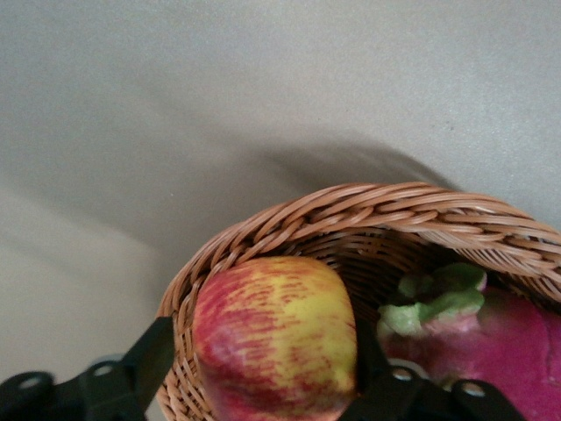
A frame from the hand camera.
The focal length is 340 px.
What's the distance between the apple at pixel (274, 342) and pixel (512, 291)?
131 millimeters
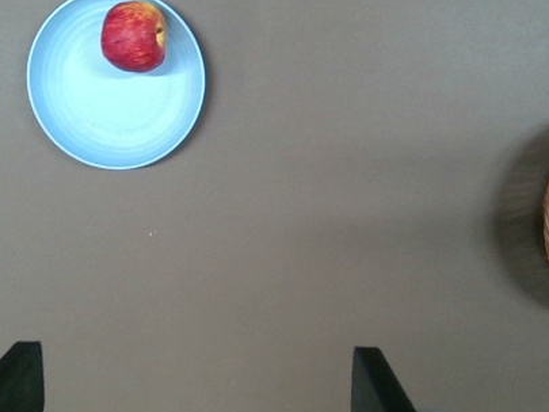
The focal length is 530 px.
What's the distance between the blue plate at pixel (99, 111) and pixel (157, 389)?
353 millimeters
